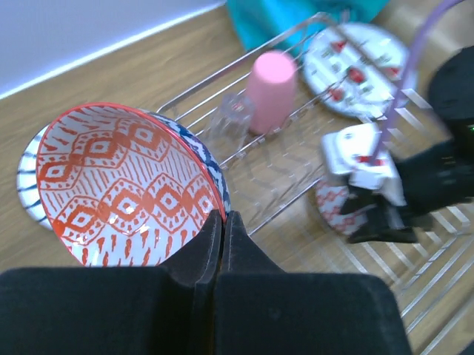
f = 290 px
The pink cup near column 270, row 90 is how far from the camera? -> 37.6cm.
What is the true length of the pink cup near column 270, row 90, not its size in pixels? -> 12.3cm.
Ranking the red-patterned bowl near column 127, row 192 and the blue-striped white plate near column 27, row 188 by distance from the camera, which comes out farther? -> The blue-striped white plate.
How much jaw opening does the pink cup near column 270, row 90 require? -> 7.0cm.
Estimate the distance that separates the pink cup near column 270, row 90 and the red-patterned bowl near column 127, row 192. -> 25.2cm.
